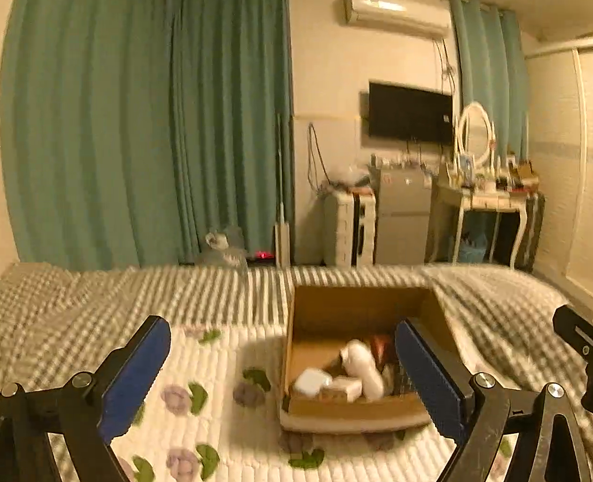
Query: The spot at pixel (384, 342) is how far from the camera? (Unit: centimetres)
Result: 44.7 centimetres.
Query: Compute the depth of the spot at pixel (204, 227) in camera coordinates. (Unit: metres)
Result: 2.295 metres.
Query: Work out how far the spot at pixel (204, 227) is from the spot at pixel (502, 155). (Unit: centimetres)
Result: 270.0 centimetres.
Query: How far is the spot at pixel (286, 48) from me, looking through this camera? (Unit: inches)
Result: 73.6 inches.
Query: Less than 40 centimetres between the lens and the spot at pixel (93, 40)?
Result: No.
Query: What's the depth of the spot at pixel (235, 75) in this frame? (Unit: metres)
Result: 1.958 metres.
